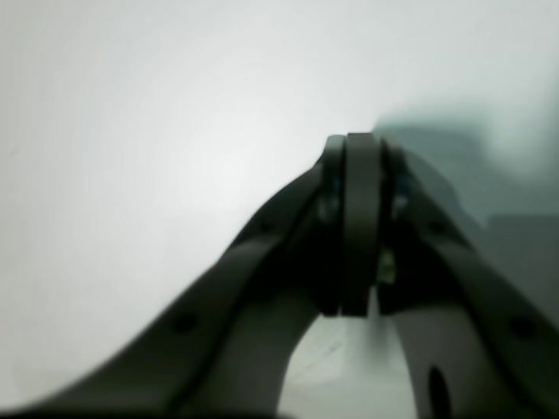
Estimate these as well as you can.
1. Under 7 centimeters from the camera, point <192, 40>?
no
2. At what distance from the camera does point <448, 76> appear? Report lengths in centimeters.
12.6 centimeters
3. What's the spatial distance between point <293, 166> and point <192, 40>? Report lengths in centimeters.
5.4 centimeters
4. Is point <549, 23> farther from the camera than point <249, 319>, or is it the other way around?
point <549, 23>
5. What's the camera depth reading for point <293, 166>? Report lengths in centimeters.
15.0 centimeters
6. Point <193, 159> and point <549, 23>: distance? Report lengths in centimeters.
12.8 centimeters
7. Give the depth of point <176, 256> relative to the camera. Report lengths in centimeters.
17.5 centimeters
